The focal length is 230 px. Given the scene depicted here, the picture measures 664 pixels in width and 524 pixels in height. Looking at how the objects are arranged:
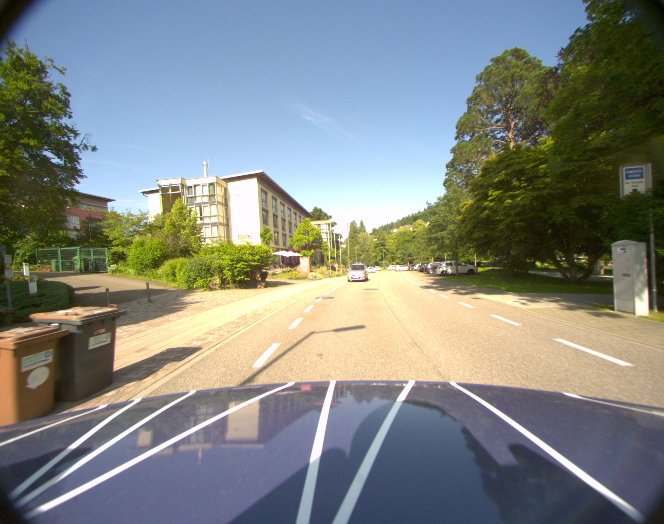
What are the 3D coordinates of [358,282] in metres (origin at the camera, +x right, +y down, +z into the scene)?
(2.36, 1.61, 21.70)

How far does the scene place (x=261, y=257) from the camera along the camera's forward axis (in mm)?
15684

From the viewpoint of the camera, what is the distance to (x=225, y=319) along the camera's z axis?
289 inches

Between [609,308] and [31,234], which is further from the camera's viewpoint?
[31,234]

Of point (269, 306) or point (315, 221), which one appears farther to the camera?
point (315, 221)

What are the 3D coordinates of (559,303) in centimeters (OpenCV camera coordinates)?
(763, 132, 786)

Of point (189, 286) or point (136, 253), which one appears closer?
point (189, 286)

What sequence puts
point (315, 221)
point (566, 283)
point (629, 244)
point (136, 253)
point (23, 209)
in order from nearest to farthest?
point (629, 244) → point (566, 283) → point (136, 253) → point (23, 209) → point (315, 221)

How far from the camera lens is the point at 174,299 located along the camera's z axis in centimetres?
1106

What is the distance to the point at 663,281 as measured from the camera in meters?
5.94

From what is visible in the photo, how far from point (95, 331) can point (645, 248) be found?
36.2ft

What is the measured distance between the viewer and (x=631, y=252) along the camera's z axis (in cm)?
538

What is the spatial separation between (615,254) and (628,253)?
26 cm

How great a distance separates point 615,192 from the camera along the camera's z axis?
6567 millimetres

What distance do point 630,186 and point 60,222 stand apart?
36196 millimetres

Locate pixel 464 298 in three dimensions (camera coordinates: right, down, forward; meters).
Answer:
(5.60, 1.45, 9.94)

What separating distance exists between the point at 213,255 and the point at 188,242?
846 centimetres

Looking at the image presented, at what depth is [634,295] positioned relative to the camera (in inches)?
211

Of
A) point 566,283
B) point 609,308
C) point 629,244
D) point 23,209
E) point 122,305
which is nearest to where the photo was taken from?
point 629,244

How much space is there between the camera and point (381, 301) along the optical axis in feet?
33.2

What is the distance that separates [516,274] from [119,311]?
83.2ft

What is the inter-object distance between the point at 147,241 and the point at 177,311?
12.7m

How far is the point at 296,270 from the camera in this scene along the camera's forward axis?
1191 inches
